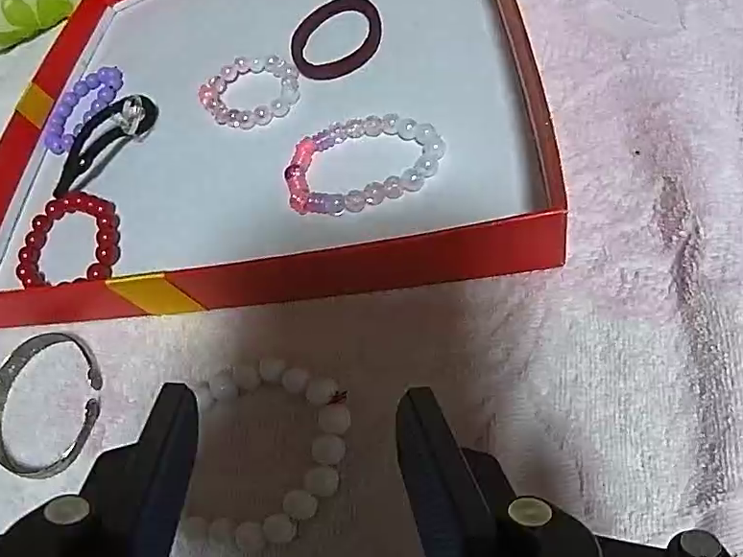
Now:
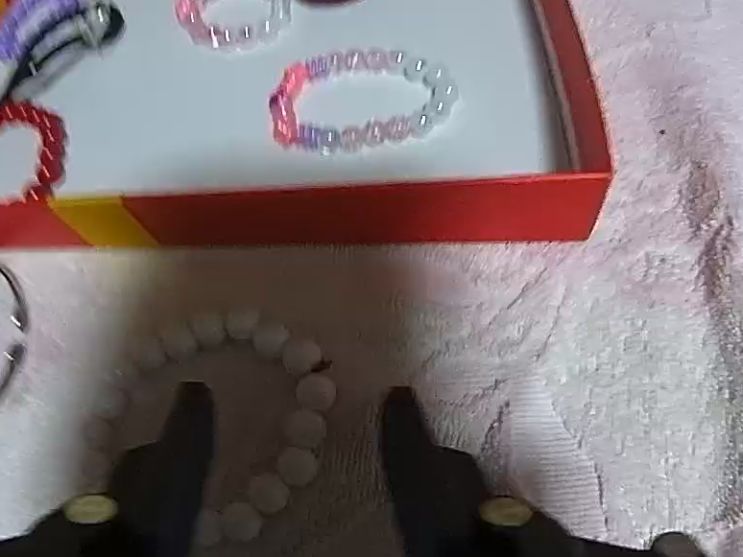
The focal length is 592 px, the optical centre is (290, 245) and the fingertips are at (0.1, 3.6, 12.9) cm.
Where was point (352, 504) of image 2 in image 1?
[372, 509]
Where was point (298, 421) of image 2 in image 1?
[321, 444]
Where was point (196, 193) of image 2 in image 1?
[230, 263]
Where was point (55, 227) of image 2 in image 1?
[115, 301]
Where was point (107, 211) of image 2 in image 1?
[157, 284]
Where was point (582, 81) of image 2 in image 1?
[546, 123]
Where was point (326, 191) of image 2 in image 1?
[337, 251]
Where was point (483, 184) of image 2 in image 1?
[467, 230]
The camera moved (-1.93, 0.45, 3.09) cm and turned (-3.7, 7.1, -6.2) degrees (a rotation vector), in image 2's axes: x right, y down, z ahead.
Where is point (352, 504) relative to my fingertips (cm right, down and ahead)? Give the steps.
In image 1: (372, 509)
Lens distortion: large, but it mostly cancels out here
Corrected for the turn = (372, 509) rotated by (3.7, -7.1, 6.2) degrees = (271, 466)
Shift in x = 271 - 352 = -81 px
Pixels from centre = 271 - 290 = -19 px
Depth = (focal length * move right - pixels from centre * move ahead) / shift = (592 * (-1.93) - (-19) * 3.09) / (-81) = (-1142.56 - (-58.71)) / (-81) = -1083.85 / (-81) = 13.4 cm
Right of the camera ≈ 1.5 cm
Down from the camera ≈ 6.3 cm
From the fingertips = (right, down, depth) - fingertips = (1.5, 6.3, 13.4) - (0.1, 3.6, 12.9) = (1.4, 2.7, 0.5) cm
Between the fingers? no
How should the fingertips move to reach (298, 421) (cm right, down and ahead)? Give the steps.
In image 1: (321, 444)
Lens distortion: small
Corrected for the turn = (321, 444) rotated by (3.7, -7.1, 6.2) degrees = (228, 401)
Shift in x = 228 - 298 = -70 px
Pixels from centre = 228 - 290 = -62 px
Depth = (focal length * move right - pixels from centre * move ahead) / shift = (592 * (-1.93) - (-62) * 3.09) / (-70) = (-1142.56 - (-191.58)) / (-70) = -950.98 / (-70) = 13.6 cm
Right of the camera = (x - centre x) * depth / focal length = (298 - 290) * 13.6 / 592 = 0.2 cm
Down from the camera = (y - centre y) * depth / focal length = (421 - 245) * 13.6 / 592 = 4.0 cm
From the fingertips = (right, down, depth) - fingertips = (0.2, 4.0, 13.6) - (0.1, 3.6, 12.9) = (0.1, 0.4, 0.7) cm
Between the fingers? yes
